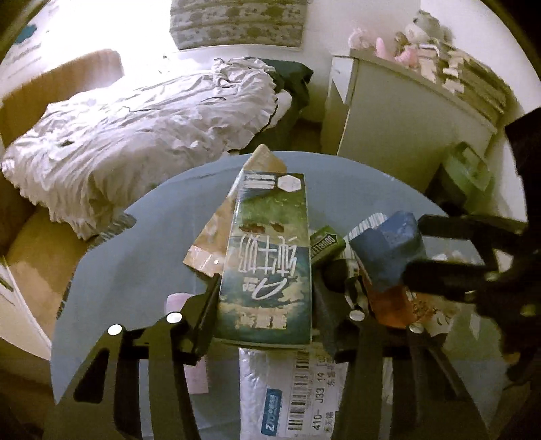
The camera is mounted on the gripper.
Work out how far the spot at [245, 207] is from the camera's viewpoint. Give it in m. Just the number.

0.136

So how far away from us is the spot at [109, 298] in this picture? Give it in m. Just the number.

0.139

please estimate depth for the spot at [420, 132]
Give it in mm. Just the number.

466

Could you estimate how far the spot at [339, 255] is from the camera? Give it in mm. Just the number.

188

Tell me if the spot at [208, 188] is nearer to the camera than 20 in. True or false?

True

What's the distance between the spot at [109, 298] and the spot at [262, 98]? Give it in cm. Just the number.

89.4

